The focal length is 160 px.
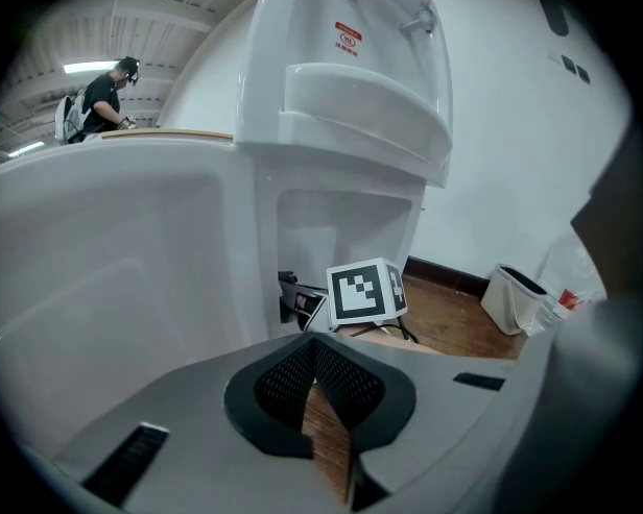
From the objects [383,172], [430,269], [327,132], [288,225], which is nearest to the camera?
[327,132]

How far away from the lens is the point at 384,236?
1.037 ft

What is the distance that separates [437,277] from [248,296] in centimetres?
84.4

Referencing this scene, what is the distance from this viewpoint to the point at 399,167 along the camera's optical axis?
14.0 centimetres

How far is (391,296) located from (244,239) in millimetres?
146

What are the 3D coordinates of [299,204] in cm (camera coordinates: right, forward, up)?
(-4.7, 31.8, 11.0)

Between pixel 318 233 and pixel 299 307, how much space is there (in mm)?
205

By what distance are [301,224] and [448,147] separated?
295mm

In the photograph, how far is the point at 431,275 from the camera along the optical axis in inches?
27.30

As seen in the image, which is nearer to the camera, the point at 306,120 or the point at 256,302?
the point at 306,120

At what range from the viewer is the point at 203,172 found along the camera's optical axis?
0.070 meters

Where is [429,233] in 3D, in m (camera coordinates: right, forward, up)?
(0.503, 0.648, 0.109)

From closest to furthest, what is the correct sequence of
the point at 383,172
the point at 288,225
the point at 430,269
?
the point at 383,172 < the point at 288,225 < the point at 430,269

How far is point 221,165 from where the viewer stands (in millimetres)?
79

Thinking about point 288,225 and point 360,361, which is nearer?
point 360,361

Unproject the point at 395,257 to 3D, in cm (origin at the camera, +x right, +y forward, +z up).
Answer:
(14.8, 30.1, 0.0)

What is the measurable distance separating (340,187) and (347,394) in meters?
0.182

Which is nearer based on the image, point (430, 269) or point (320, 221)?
point (320, 221)

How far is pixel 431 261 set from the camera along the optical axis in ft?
2.248

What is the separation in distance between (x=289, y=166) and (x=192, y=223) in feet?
0.301

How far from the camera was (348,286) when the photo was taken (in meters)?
0.170

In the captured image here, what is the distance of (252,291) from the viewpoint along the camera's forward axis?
0.141 m

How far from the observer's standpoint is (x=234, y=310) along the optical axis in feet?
0.422
